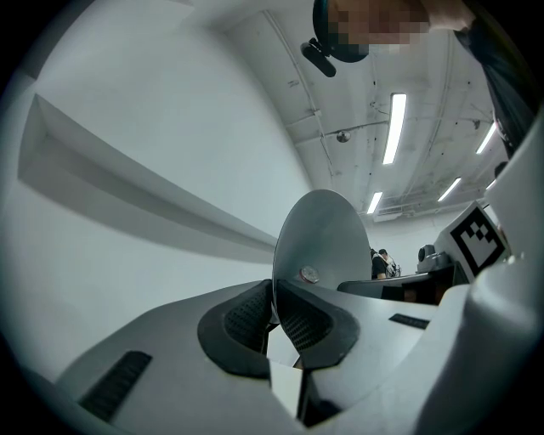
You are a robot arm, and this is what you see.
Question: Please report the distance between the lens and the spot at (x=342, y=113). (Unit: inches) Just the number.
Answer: 54.0

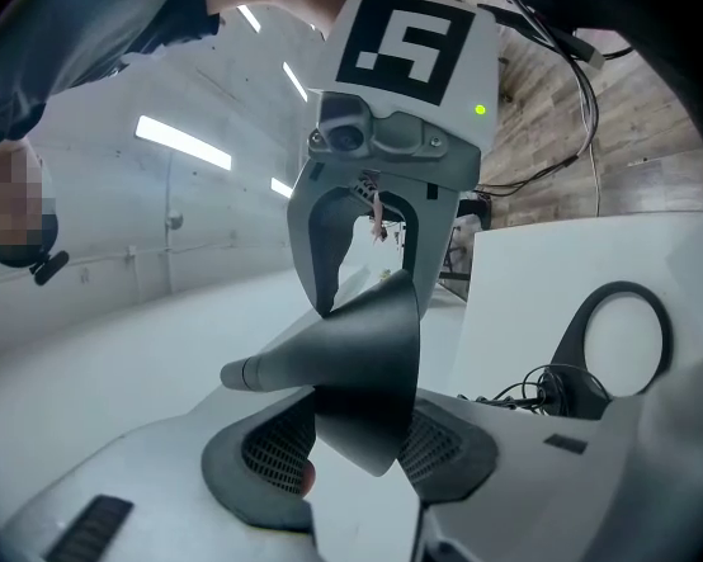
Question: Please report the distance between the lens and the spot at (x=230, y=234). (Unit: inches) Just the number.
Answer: 101.8

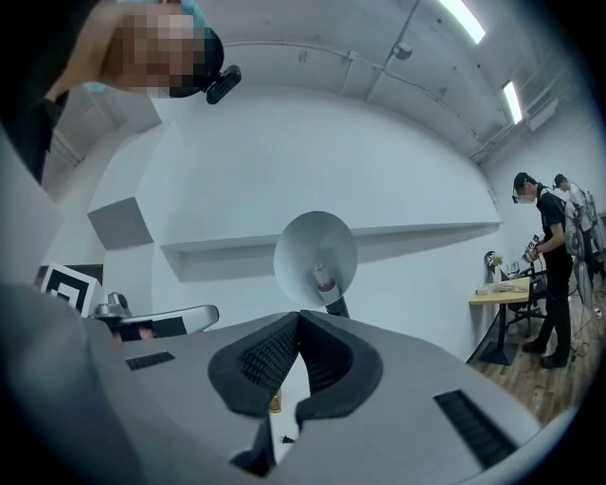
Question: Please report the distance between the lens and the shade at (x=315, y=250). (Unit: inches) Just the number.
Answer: 10.4

